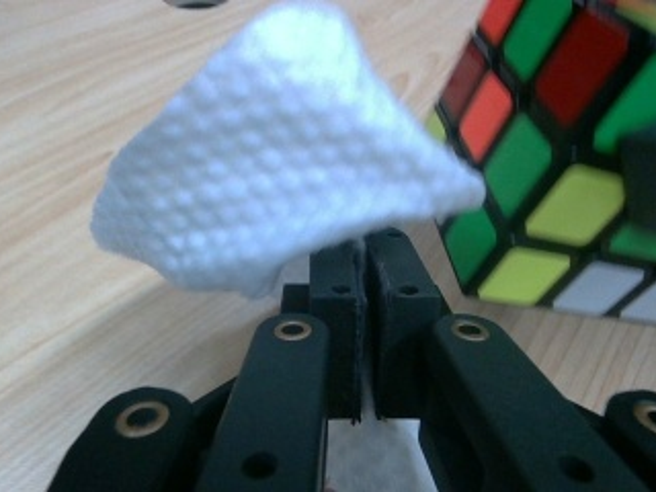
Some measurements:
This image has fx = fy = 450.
So how far away from us is pixel (425, 46) in this picture? Answer in a sentence. In camera coordinates, pixel (425, 46) has a depth of 299 mm.
So which is further, pixel (76, 121) or pixel (95, 42)? Answer in a sentence. Between pixel (76, 121) and pixel (95, 42), the greater distance from the camera belongs to pixel (95, 42).
Ranking pixel (302, 329) and pixel (121, 93) by distance from the camera, which comes out farther? Answer in a sentence. Of pixel (302, 329) and pixel (121, 93), the more remote from the camera is pixel (121, 93).
Using depth, how far is pixel (400, 251) from pixel (76, 121)? Answer in a sentence. The real-world distance between pixel (400, 251) and pixel (76, 121) is approximately 202 mm.
